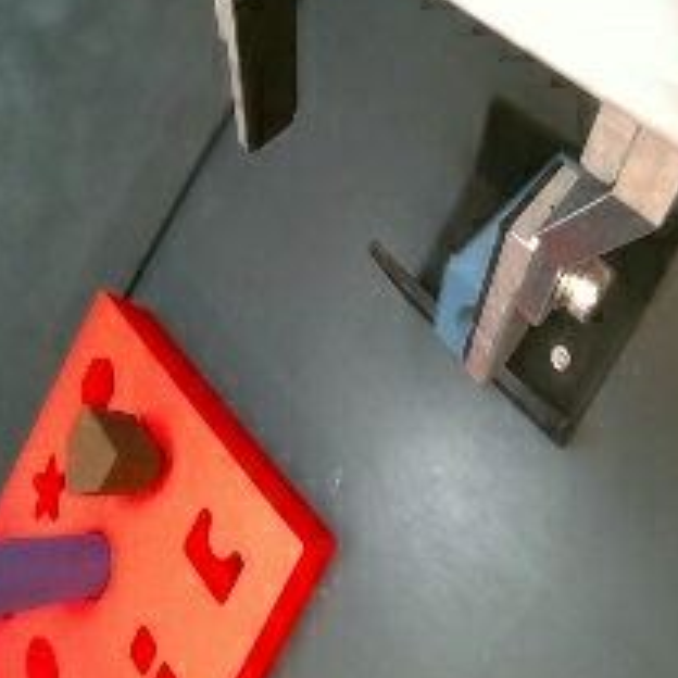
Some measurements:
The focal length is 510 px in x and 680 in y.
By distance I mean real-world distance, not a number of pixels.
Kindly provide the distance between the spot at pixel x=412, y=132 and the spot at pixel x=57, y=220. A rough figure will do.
A straight line from the spot at pixel x=412, y=132 to the spot at pixel x=57, y=220 would be 29 cm long.
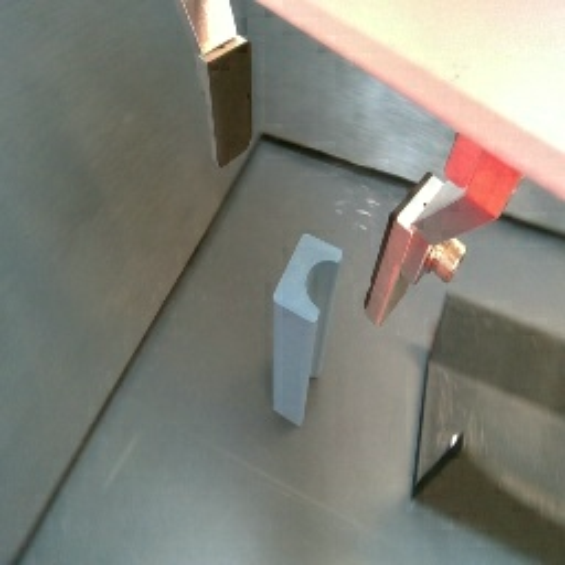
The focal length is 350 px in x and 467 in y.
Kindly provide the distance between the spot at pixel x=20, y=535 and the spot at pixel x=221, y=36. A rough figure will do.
A straight line from the spot at pixel x=20, y=535 to the spot at pixel x=221, y=36 would be 23 cm long.
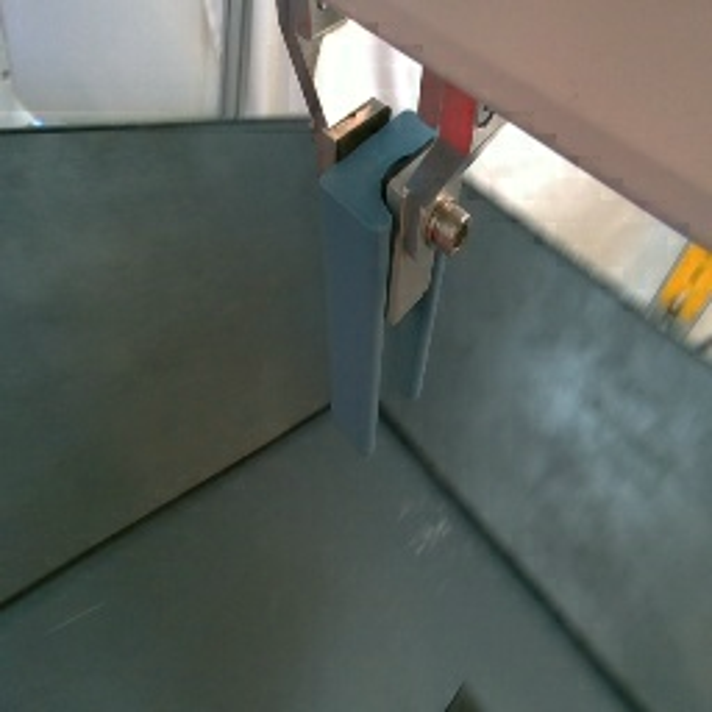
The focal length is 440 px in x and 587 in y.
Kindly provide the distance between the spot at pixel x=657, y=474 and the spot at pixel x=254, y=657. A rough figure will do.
A straight line from the spot at pixel x=657, y=474 to the spot at pixel x=254, y=657 would be 33 cm long.
